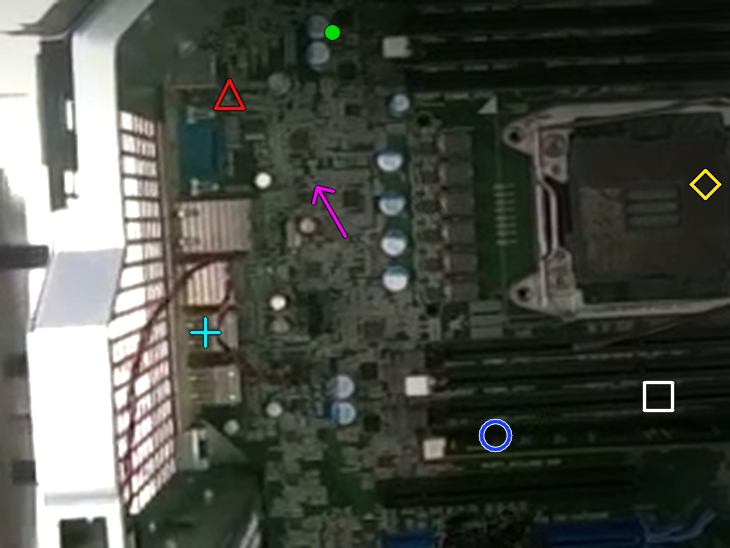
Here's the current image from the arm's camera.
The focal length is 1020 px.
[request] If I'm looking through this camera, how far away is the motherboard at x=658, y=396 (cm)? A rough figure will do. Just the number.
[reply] 35
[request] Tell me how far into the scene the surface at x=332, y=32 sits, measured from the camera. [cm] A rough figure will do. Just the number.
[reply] 35
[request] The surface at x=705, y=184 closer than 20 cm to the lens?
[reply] No.
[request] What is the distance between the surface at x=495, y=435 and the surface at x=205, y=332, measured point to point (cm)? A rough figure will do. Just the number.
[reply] 10
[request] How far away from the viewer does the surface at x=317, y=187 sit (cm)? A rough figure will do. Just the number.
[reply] 36
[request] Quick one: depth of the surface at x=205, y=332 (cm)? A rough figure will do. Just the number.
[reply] 34
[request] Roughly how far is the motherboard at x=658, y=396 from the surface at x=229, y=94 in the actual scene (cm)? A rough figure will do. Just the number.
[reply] 18
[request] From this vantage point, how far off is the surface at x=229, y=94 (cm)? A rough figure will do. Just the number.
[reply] 36
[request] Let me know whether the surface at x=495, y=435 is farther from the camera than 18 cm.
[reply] Yes.
